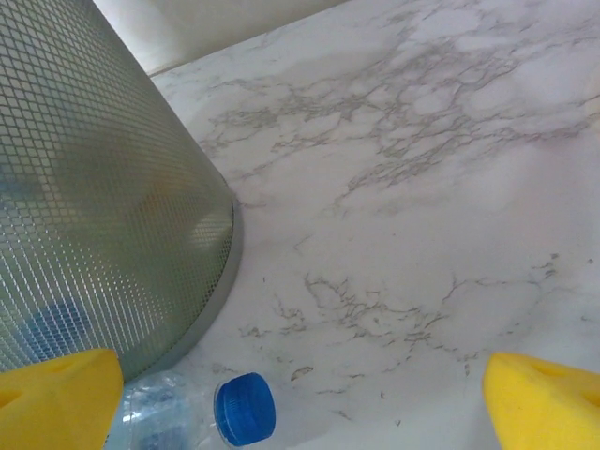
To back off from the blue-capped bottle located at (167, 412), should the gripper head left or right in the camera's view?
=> right
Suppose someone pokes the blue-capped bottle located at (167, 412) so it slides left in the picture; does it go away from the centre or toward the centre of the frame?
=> away from the centre
